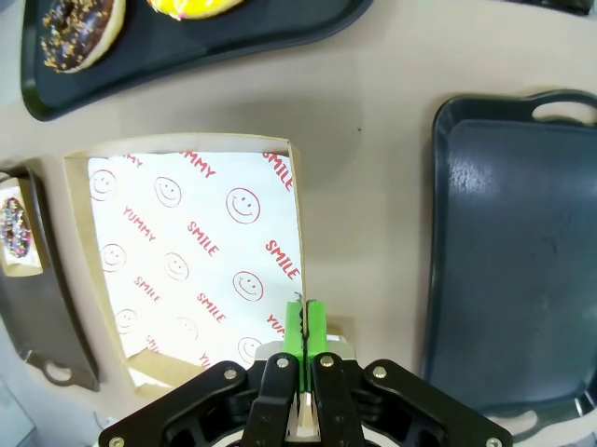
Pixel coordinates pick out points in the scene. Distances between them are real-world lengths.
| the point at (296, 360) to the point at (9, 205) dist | 49 cm. |
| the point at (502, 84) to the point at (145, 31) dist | 36 cm. |
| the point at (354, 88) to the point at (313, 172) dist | 9 cm. |
